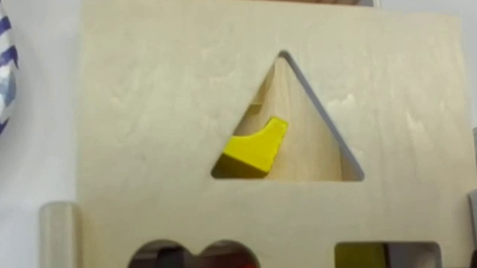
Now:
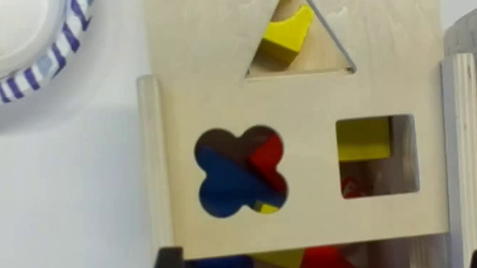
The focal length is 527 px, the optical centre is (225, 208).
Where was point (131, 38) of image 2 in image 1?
[62, 147]
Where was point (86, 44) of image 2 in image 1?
[3, 153]
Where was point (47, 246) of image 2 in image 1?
out of view
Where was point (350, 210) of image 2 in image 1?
out of view
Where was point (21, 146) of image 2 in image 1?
out of view
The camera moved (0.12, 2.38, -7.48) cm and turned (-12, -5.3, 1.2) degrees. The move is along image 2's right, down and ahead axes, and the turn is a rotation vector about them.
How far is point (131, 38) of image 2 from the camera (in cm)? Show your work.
Match in image 1: (62, 147)
Lens distortion: small
Corrected for the turn = (62, 147) rotated by (12, 5.3, -1.2) degrees = (106, 37)
Disparity in x = 106 - 131 = -25 px
Pixels from centre = 106 - 225 = -119 px
Depth = (focal length × move right - pixels from centre × move ahead) / disparity = (527 × 0.12 - (-119) × (-7.48)) / (-25) = (63.24 - 890.12) / (-25) = -826.88 / (-25) = 33.1 cm
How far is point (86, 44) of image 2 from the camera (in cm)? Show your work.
Match in image 1: (3, 153)
Lens distortion: small
Corrected for the turn = (3, 153) rotated by (12, 5.3, -1.2) degrees = (48, 45)
Disparity in x = 48 - 86 = -38 px
Pixels from centre = 48 - 225 = -177 px
Depth = (focal length × move right - pixels from centre × move ahead) / disparity = (527 × 0.12 - (-177) × (-7.48)) / (-38) = (63.24 - 1323.96) / (-38) = -1260.72 / (-38) = 33.2 cm
